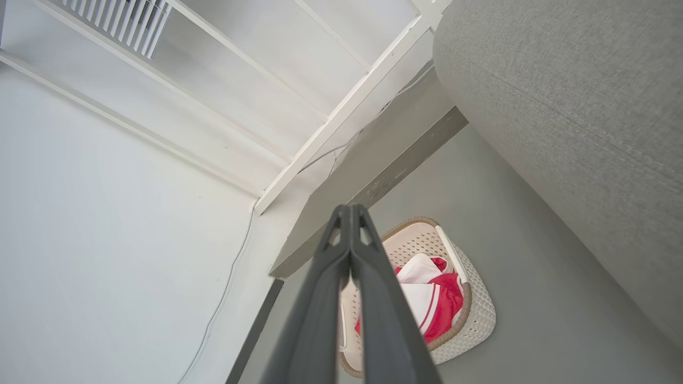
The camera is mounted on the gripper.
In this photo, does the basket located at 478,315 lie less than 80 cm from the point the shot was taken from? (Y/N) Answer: Y.
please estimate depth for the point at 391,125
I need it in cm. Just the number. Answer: 87.9
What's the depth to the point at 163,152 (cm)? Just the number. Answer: 84.9
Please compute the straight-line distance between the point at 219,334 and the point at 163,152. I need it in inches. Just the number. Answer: 26.8
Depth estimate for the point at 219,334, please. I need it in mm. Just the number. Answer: 951
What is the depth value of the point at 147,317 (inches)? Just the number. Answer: 32.6
